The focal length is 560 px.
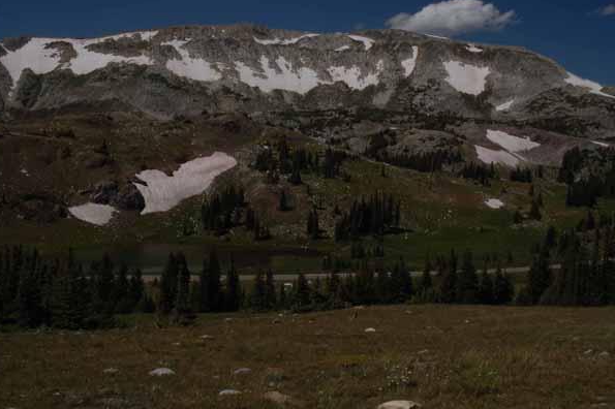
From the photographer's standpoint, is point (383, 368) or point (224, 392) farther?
point (383, 368)

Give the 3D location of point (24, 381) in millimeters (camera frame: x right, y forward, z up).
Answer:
(-9445, 18691, -5914)

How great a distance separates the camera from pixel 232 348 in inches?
1112

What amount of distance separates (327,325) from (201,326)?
33.6 ft

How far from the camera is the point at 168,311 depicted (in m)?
68.7

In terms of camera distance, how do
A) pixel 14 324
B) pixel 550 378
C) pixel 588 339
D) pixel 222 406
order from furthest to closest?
1. pixel 14 324
2. pixel 588 339
3. pixel 550 378
4. pixel 222 406

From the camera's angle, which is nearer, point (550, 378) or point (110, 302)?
point (550, 378)

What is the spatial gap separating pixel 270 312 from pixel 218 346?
125 feet

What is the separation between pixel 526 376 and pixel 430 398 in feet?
14.3

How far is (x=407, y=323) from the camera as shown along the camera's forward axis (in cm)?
4453

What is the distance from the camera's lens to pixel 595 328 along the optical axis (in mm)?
35668

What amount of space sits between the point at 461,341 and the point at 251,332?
14.7m

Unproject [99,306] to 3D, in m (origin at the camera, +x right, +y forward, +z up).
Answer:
(-20.64, 55.69, -10.12)

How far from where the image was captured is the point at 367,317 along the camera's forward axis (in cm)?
5220

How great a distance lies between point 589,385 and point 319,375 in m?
8.33

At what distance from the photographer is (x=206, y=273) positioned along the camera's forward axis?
76.7 m

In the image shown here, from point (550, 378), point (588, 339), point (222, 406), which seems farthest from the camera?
point (588, 339)

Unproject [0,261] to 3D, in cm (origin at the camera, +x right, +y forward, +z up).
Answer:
(-4149, 7558, -777)

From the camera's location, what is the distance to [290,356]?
24.9 metres

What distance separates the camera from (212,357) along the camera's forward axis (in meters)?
24.7

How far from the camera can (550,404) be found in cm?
1469

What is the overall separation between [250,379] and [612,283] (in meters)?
70.8
